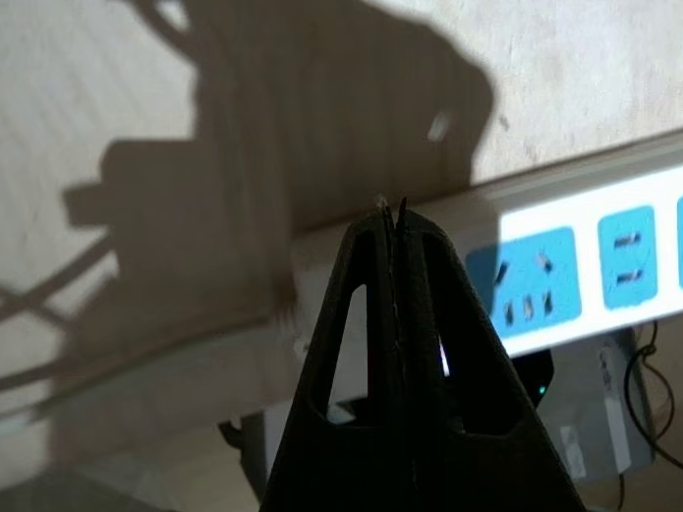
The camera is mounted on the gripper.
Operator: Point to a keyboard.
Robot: There isn't a keyboard in this view.
Operator: How far off is the long white plastic power strip at pixel (650, 237) from whoever took this picture? Round it.
Robot: 20 cm from the camera.
